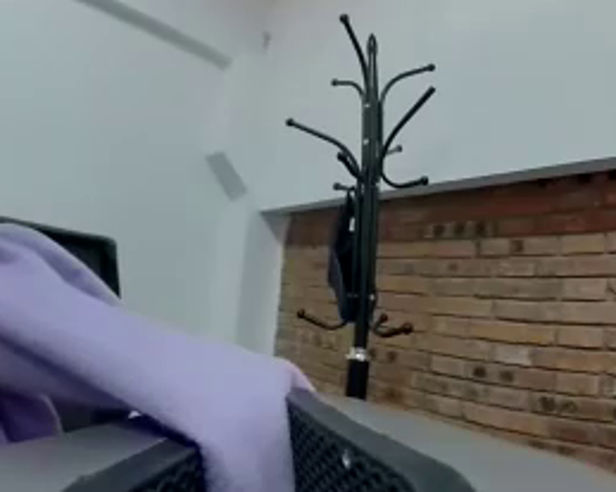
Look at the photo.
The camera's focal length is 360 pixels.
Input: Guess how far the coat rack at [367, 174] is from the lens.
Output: 76.8 cm
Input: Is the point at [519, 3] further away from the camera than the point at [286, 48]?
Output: nope
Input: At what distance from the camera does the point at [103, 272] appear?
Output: 60.7 cm
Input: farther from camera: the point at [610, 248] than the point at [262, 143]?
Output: nope
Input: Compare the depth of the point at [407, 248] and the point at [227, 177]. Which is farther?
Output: the point at [227, 177]
